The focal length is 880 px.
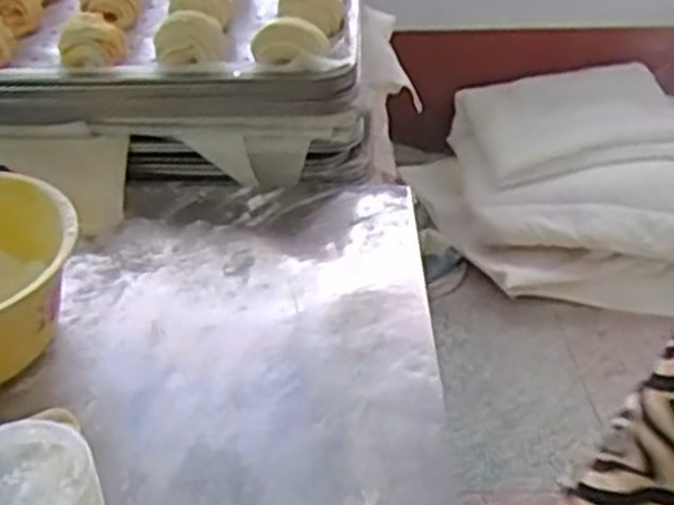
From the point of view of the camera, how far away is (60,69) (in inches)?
34.95

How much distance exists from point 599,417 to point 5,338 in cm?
130.6

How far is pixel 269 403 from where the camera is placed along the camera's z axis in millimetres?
630

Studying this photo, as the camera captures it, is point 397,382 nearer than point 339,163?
Yes

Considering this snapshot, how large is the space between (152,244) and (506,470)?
969 millimetres

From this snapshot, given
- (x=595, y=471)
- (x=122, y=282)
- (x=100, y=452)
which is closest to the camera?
(x=595, y=471)

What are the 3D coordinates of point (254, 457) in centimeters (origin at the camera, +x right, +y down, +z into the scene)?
(-5.6, 13.9, 59.0)

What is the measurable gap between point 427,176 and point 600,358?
0.58 m

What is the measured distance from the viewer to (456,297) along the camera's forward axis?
75.26 inches

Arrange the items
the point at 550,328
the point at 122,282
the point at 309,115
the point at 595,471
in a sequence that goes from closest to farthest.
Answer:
1. the point at 595,471
2. the point at 122,282
3. the point at 309,115
4. the point at 550,328

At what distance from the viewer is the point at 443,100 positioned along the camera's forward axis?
2201 millimetres

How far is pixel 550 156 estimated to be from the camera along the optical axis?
202.3cm

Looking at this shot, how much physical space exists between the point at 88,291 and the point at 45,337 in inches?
3.59

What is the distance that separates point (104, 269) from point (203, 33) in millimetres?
280

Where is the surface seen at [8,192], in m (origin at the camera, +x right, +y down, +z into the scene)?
(-0.274, -0.050, 0.715)

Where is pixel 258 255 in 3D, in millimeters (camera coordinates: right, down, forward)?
(-71, 3, 782)

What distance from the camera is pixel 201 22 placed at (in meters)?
0.90

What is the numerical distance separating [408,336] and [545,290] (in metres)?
1.25

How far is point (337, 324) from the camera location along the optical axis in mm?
705

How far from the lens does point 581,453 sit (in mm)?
1596

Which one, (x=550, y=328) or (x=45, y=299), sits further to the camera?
(x=550, y=328)

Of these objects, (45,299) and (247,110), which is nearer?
(45,299)

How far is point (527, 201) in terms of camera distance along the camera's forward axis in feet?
6.44
